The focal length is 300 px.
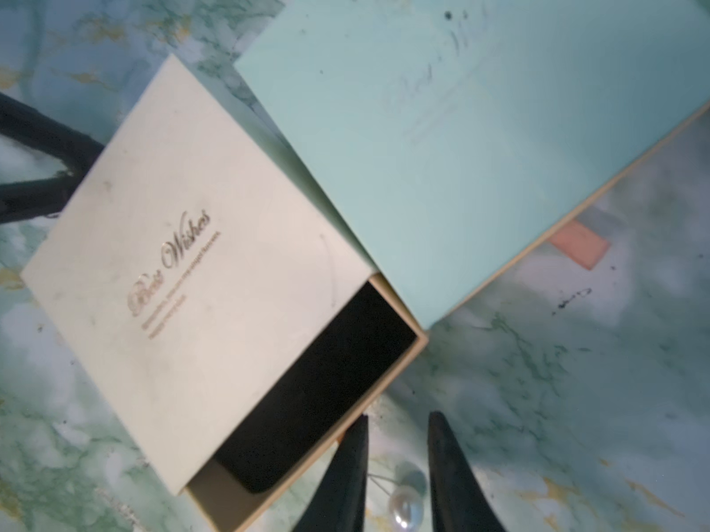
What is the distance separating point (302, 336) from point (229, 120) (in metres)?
0.066

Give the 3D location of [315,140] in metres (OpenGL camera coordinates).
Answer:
(-0.011, 0.034, -0.086)

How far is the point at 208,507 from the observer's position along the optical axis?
0.103m

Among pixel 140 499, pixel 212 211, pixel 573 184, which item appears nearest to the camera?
pixel 573 184

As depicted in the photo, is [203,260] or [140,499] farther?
[140,499]

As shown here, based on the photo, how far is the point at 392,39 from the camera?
3.16 inches

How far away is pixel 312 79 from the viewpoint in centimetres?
8.7

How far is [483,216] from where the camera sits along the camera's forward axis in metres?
0.073

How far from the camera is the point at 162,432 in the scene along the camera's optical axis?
105mm

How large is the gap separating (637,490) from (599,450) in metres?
0.016

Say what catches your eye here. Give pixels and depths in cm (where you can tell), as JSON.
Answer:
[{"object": "drawer", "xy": [315, 395]}, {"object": "cream box", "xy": [186, 257], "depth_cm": 10.2}, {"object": "counter", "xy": [638, 392], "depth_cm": 9.0}, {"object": "mint box", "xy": [477, 138], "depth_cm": 7.3}]

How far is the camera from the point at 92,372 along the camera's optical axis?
0.115m

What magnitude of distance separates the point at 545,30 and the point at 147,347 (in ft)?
0.477

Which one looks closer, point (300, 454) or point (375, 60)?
point (375, 60)

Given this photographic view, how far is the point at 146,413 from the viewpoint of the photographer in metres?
0.107

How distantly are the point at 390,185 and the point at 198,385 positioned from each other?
83 mm

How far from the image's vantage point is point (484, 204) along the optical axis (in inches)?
2.87

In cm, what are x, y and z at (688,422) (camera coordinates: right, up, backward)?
(10.9, -4.8, -8.5)
